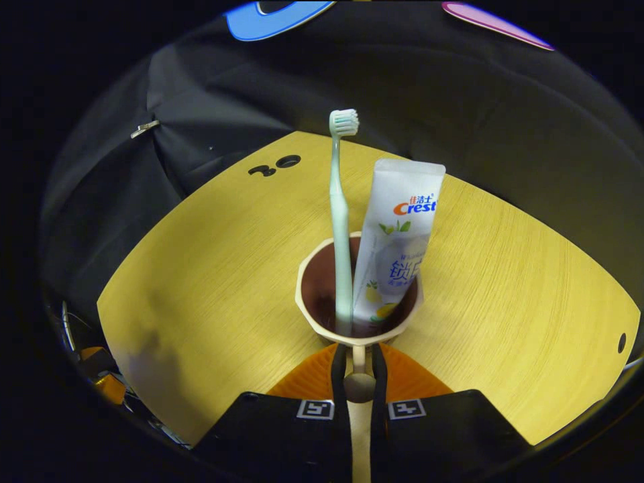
The camera is separated from the point at x=196, y=140 by 0.572 m.
In camera coordinates, the point at x=485, y=135 has a depth of 0.193 m.
From where the picture was taken, the point at x=395, y=384 is about 0.076 m away.
In the real scene, the point at x=315, y=198 and the point at x=196, y=140 are separated by 0.586 m, point to point.
